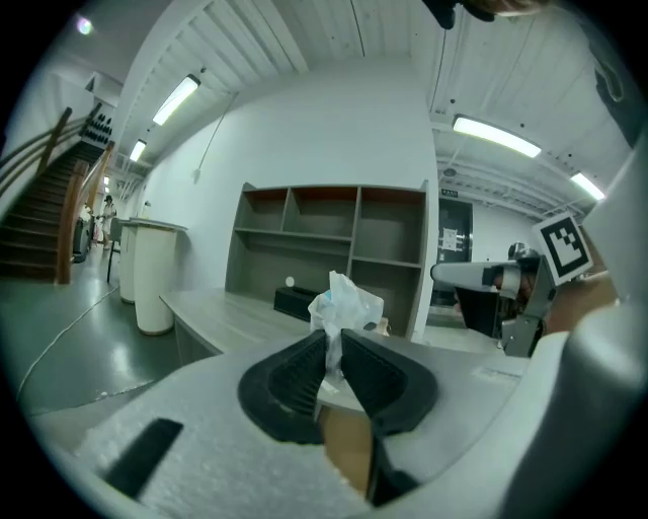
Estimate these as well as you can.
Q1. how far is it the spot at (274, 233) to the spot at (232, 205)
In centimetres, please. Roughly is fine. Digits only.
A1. 55

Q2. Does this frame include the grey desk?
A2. yes

